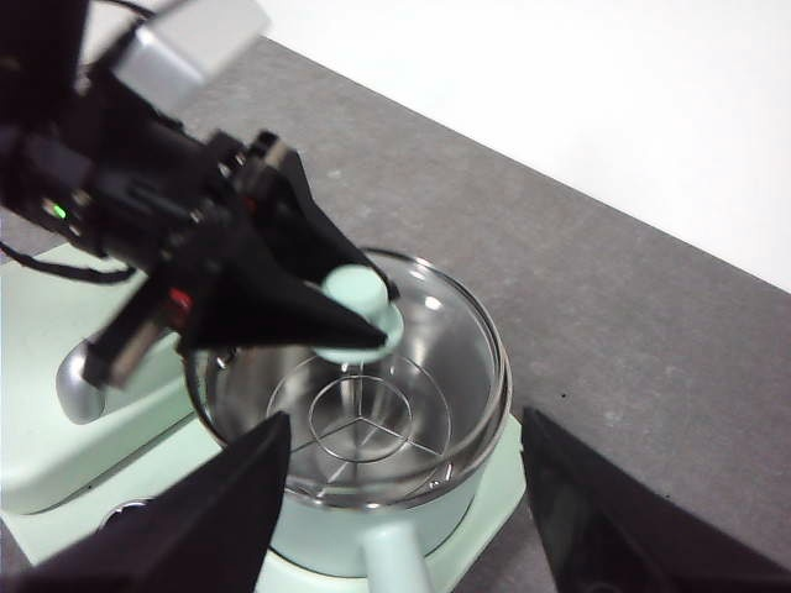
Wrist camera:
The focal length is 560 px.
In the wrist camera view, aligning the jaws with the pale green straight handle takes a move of 0.00 m to the left and 0.13 m down.
